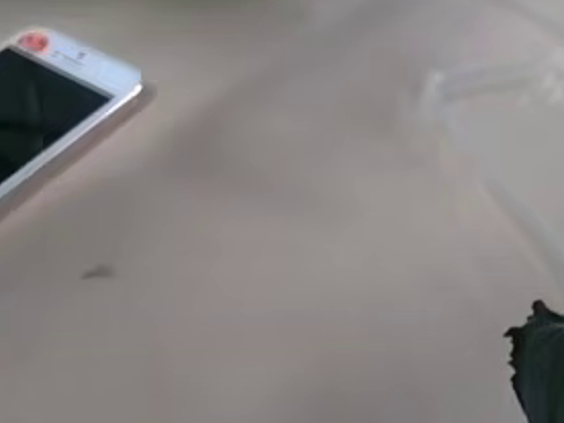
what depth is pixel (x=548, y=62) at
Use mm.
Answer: 277
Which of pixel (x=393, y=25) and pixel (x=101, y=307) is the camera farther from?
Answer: pixel (x=393, y=25)
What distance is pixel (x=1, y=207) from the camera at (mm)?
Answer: 221
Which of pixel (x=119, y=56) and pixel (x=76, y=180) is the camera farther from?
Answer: pixel (x=119, y=56)
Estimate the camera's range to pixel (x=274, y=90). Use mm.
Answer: 261
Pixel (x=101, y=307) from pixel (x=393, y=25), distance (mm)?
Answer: 150
